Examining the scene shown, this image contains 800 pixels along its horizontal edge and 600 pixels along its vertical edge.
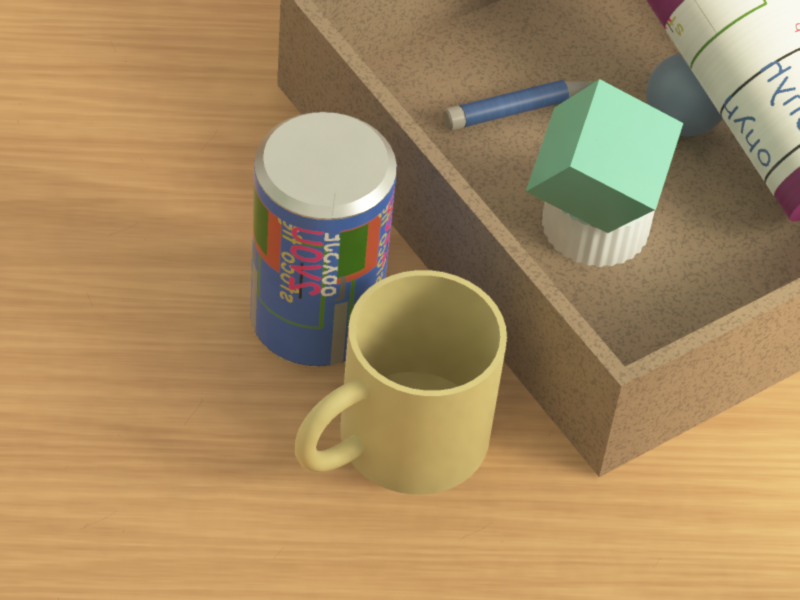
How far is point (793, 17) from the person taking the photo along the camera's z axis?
45.62 inches

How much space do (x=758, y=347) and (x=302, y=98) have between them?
290 millimetres

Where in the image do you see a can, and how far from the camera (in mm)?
(318, 232), 1046 mm

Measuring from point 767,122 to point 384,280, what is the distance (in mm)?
225

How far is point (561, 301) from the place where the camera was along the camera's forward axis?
1.072 m

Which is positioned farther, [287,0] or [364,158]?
[287,0]

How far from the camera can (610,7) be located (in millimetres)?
1301

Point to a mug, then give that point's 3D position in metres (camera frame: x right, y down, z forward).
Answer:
(421, 353), at (0.011, 0.026, 1.117)

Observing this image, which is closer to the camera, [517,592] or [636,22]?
[517,592]

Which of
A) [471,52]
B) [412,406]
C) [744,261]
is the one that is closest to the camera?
[412,406]

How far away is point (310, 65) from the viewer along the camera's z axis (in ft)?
3.937

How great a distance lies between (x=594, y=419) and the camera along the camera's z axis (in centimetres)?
108.1

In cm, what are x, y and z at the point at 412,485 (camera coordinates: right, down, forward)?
(0.6, 8.8, 108.3)

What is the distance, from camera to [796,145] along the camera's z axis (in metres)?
1.142

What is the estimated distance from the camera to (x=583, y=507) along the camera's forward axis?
3.580 ft

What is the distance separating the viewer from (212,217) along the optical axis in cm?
118.8

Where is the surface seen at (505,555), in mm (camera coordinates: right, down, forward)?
(50, 120, 1071)

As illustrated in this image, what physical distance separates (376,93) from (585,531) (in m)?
0.245

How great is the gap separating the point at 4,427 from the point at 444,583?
0.741ft
